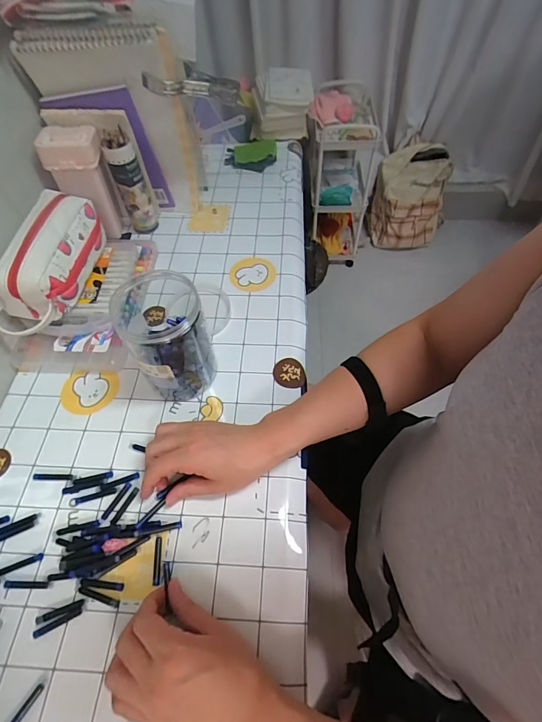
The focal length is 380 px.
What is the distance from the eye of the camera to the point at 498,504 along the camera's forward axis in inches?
10.72

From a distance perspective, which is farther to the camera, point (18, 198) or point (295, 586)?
point (18, 198)

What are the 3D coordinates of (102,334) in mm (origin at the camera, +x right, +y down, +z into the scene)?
(-246, -38, 549)

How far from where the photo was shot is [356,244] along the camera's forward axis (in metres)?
1.685

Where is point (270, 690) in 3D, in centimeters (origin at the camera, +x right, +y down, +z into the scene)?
(0.0, 27.5, 31.3)

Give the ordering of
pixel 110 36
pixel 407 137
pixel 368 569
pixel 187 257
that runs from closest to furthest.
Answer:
pixel 368 569
pixel 110 36
pixel 187 257
pixel 407 137

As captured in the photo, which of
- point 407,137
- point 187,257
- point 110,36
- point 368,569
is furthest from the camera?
point 407,137

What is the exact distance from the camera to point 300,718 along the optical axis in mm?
299

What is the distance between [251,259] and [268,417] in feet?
1.112

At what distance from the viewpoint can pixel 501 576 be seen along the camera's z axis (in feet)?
0.862

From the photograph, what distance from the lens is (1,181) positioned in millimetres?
530

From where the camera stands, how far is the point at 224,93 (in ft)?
1.977

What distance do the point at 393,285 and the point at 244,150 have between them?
1.130 meters

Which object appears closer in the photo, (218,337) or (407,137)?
(218,337)

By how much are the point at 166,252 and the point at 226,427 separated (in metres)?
0.392

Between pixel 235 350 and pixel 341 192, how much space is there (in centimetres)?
117.6

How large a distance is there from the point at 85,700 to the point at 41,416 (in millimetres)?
323

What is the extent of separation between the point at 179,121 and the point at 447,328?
21.71 inches

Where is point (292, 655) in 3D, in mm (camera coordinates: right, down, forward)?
(21, 289, 369)

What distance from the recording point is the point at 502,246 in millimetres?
1720

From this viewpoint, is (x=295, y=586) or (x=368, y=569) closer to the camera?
(x=295, y=586)

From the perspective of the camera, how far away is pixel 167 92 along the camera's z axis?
580 millimetres

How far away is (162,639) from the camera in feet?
1.053
